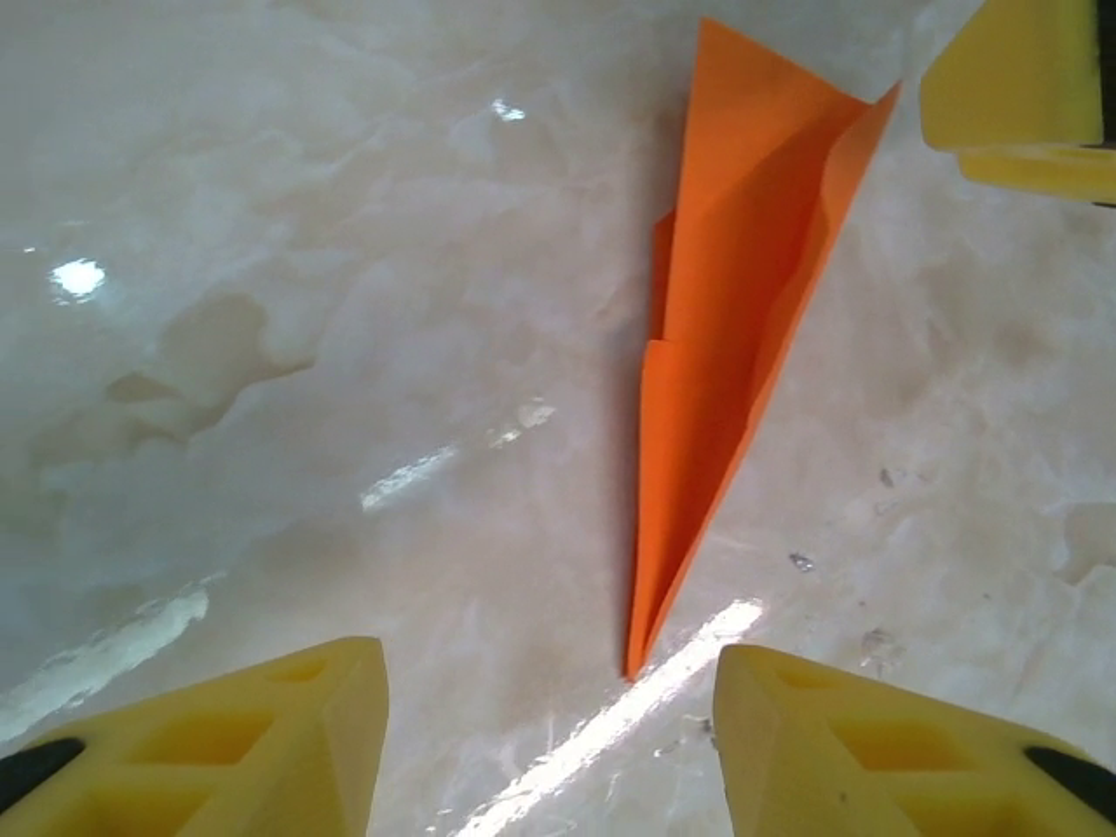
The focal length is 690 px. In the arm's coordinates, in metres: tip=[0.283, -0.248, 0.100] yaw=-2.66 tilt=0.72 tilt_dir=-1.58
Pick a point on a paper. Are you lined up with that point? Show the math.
Paper: at (780, 147)
Spot straight below the gripper: (421, 611)
Gap right in the picture ≈ 0.109 m
Gap up in the picture ≈ 0.145 m
Picture right, in the arm's axes = (cos(yaw), sin(yaw)) = (cos(-2.66), sin(-2.66)) = (-0.886, -0.463)
Picture up, in the arm's axes = (-sin(yaw), cos(yaw)) = (0.463, -0.886)
Move = gap right × picture right + gap up × picture up = 0.109 × (-0.886, -0.463) + 0.145 × (0.463, -0.886) = (-0.029, -0.179) m
New position = tip + move = (0.283, -0.248) + (-0.029, -0.179) = (0.254, -0.427) m
Length of the move = √((-0.029)² + (-0.179)²) = 0.181 m
Lined up (within 0.02 m)? 0.181 ≥ 0.02, so no
